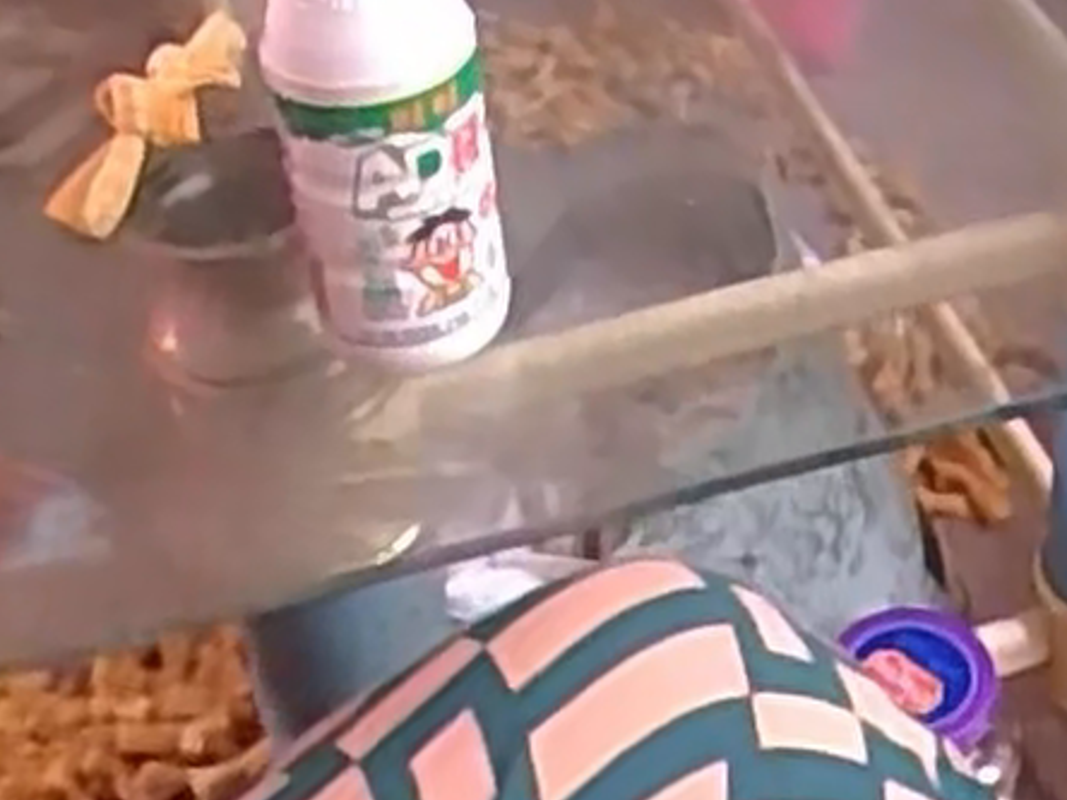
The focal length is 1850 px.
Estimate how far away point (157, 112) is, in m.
0.583
